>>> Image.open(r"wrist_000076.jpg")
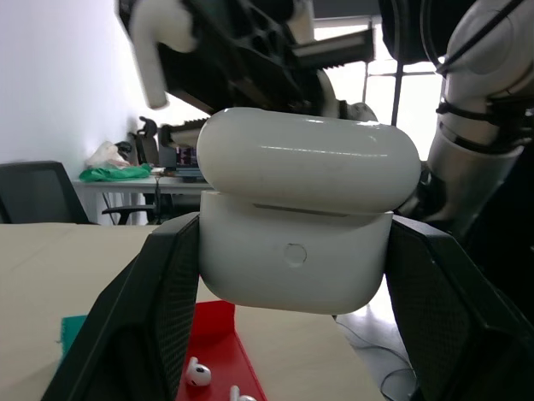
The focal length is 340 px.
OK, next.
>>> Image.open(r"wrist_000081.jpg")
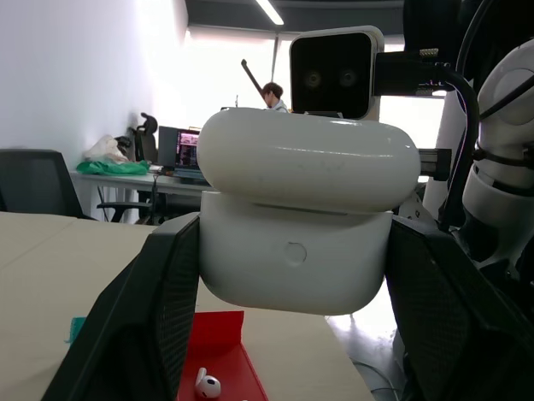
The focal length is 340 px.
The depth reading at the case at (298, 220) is 3.3 in.
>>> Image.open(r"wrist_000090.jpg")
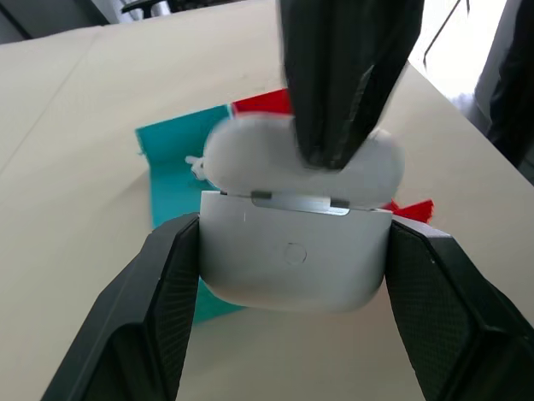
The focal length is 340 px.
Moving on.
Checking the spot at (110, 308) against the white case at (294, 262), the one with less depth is the spot at (110, 308).
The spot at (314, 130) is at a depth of 3.0 in.
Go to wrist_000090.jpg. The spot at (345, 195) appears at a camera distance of 3.3 in.
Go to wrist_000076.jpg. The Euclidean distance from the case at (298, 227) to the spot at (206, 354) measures 9.3 in.
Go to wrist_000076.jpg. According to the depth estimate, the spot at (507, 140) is 10.1 in from the camera.
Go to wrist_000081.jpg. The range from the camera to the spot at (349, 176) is 2.9 in.
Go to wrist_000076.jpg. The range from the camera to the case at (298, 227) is 3.3 in.
